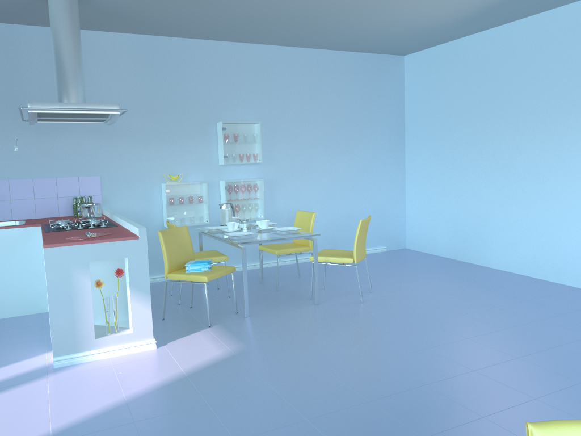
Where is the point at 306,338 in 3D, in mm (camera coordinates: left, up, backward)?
(-106, -813, -3411)

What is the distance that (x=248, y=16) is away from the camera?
452 centimetres

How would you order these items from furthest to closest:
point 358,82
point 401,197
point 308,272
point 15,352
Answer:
point 401,197 > point 358,82 > point 308,272 > point 15,352

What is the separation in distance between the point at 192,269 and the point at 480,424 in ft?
7.66

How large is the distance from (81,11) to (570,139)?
4329mm

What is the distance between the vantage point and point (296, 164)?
19.3 ft

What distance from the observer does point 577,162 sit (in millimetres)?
4372

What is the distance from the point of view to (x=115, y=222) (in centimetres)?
408

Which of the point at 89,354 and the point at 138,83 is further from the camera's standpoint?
the point at 138,83

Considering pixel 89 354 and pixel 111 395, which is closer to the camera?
pixel 111 395

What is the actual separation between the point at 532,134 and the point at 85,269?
409 centimetres

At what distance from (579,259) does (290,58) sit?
11.8 feet

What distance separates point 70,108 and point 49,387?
72.8 inches

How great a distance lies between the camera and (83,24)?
457 cm

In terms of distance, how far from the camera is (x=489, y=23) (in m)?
5.03

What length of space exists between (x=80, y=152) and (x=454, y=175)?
4.01 metres

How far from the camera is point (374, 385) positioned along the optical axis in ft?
8.72

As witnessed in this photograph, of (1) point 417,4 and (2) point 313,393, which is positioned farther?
(1) point 417,4

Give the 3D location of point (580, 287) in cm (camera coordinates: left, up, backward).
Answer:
(-256, -61, -443)

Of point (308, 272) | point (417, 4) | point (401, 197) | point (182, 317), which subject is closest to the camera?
point (182, 317)

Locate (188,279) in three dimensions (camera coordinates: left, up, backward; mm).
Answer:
(765, -455, -3757)

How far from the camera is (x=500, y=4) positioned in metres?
4.42

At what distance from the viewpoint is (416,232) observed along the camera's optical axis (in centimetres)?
650
